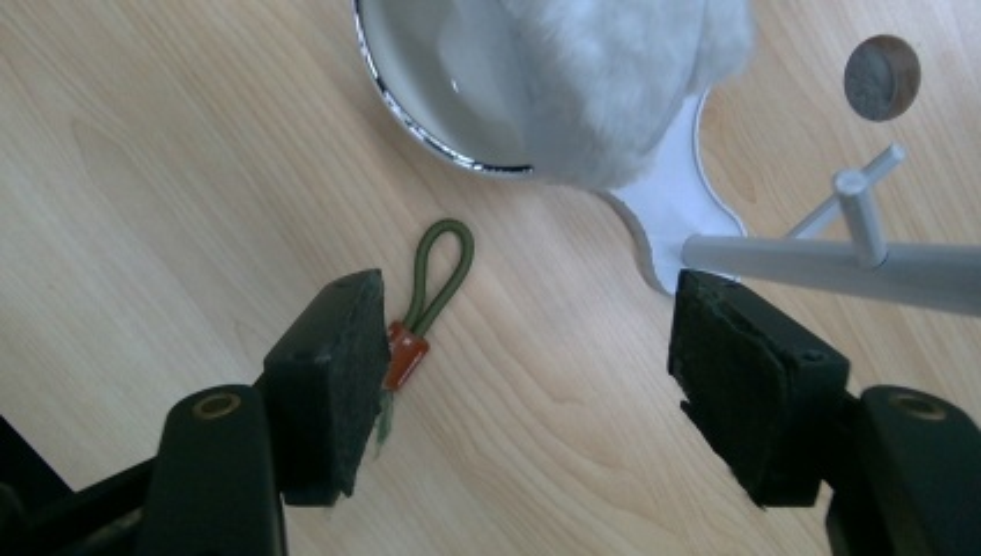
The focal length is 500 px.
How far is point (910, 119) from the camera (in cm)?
30.1
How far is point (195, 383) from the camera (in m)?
0.273
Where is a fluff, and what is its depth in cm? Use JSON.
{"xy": [625, 79], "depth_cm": 13.6}
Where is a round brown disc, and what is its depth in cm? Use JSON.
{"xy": [882, 77], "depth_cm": 30.1}
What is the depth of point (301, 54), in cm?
26.0
